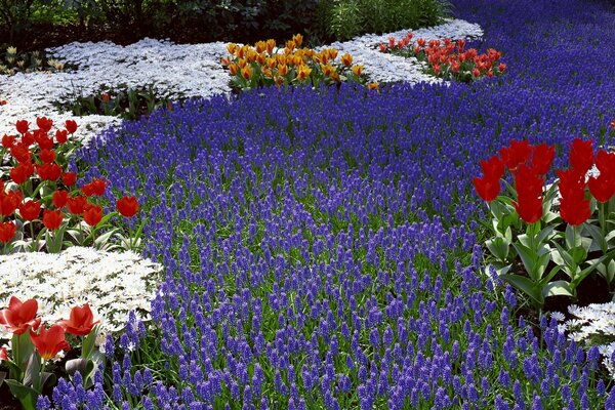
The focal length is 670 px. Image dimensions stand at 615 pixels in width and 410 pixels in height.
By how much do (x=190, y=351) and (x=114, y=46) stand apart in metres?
8.29

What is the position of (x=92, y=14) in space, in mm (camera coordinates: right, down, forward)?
(-3445, -3050, 10828)

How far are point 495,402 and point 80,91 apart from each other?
21.0 ft

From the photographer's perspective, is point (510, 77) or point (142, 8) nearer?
point (510, 77)

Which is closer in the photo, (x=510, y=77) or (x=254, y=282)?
(x=254, y=282)

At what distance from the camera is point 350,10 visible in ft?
36.6

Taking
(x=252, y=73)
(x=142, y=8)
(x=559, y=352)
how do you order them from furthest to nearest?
(x=142, y=8) → (x=252, y=73) → (x=559, y=352)

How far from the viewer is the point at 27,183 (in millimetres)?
4988

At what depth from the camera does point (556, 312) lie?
309 centimetres

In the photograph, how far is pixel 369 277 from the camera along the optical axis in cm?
324

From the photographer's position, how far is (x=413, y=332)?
2.93 metres

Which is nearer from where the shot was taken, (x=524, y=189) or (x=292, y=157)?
(x=524, y=189)

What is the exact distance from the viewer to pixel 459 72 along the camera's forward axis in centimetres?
834

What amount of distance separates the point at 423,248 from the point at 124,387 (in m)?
1.70

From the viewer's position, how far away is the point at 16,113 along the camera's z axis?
21.9ft

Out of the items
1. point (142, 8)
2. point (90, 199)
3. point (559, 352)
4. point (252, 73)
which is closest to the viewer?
point (559, 352)

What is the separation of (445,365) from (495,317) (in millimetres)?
653

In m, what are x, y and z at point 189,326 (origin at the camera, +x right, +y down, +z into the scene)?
(-0.54, 0.55, 3.08)

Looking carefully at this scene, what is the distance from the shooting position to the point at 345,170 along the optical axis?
485cm

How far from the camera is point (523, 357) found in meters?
2.76

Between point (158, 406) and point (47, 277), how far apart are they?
1041mm

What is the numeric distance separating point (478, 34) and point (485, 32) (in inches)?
26.4

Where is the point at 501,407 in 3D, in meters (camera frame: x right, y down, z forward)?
(0.66, 0.69, 2.31)
